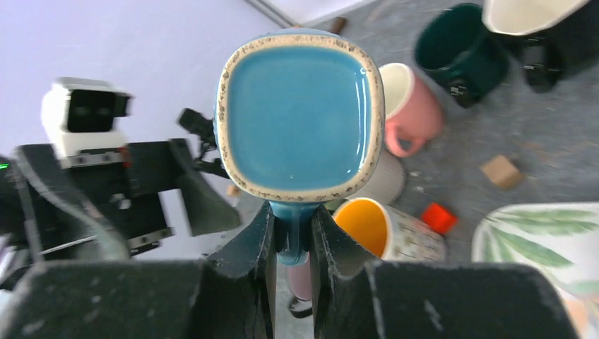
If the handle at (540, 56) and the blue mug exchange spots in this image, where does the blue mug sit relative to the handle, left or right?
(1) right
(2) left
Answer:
(1) right
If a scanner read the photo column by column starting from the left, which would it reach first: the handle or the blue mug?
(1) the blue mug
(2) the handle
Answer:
(1) the blue mug
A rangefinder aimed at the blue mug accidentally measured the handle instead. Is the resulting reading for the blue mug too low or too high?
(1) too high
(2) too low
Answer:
(1) too high
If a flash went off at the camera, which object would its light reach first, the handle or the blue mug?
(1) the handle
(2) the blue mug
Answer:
(2) the blue mug
